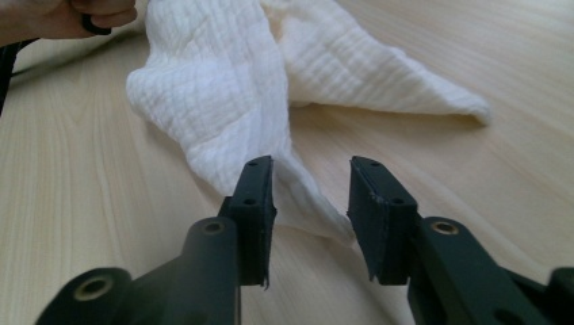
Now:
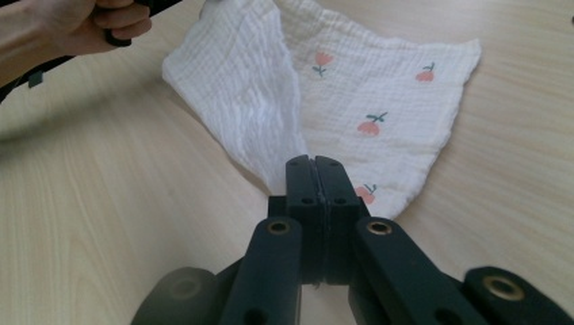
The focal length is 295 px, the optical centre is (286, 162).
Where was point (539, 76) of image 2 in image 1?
out of view
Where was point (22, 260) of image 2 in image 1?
[13, 298]
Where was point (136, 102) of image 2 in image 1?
hidden
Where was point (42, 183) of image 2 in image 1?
[61, 167]
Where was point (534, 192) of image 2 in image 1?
out of view
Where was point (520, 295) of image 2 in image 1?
on the gripper
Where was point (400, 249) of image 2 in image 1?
on the gripper
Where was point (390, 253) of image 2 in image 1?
on the gripper
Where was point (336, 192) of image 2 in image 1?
on the gripper
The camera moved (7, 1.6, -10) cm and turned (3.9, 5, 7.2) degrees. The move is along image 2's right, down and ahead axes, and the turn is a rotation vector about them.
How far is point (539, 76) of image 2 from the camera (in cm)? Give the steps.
Match in image 1: out of view, so can't triangulate
Depth ≈ 22.4 cm
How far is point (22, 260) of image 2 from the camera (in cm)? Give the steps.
Match in image 1: (13, 298)
Lens distortion: small
Corrected for the turn = (13, 298) rotated by (-3.9, -5, -7.2) degrees = (-28, 377)
Disparity in y = 377 - 260 = 117 px
Pixels from centre = 377 - 162 = 215 px
Depth = (focal length × move down - pixels from centre × move ahead) / disparity = (295 × 1.6 - 215 × (-10)) / 117 = (472 - (-2150)) / 117 = 2622 / 117 = 22.4 cm
